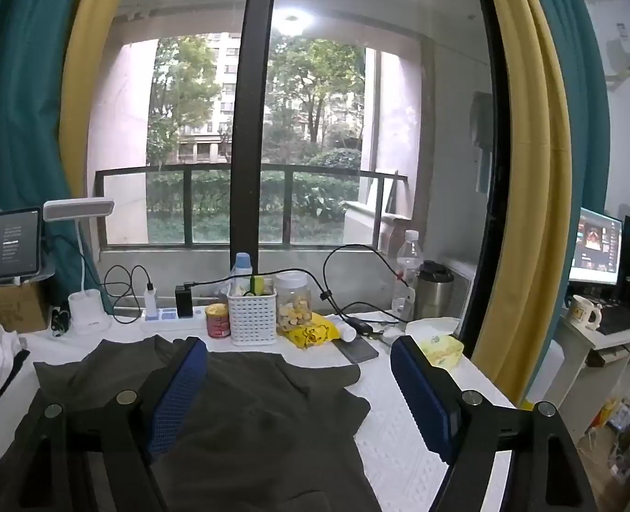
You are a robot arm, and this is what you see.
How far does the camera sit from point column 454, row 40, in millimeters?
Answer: 650mm.
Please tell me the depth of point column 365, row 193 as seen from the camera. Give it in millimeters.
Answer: 722mm.
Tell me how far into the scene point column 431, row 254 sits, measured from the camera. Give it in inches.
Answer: 32.6in.
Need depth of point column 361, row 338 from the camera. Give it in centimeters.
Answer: 59.0cm.
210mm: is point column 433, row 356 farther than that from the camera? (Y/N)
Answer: Y.
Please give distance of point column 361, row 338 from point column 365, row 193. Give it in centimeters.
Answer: 36.1cm.
